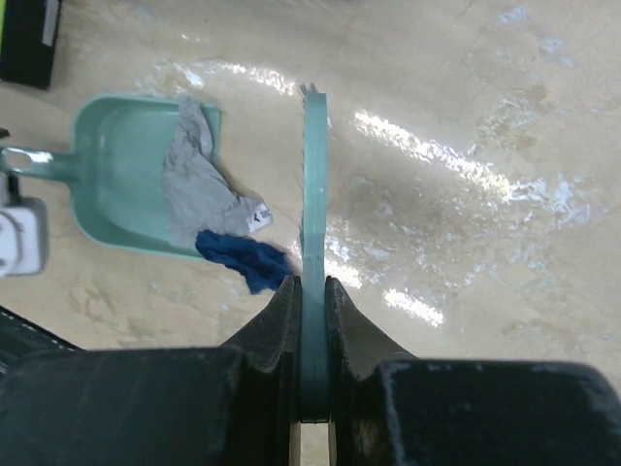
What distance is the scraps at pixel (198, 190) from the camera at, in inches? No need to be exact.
I'd estimate 14 inches.
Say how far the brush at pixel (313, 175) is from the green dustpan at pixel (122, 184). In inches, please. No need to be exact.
Close to 11 inches.
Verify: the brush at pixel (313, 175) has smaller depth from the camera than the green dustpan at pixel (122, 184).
Yes.
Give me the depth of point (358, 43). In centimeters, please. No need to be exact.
I'd say 31 centimeters.
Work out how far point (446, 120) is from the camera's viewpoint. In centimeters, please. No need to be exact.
I'd estimate 31 centimeters.
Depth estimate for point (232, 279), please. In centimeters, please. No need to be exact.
It's roughly 37 centimeters from the lens.
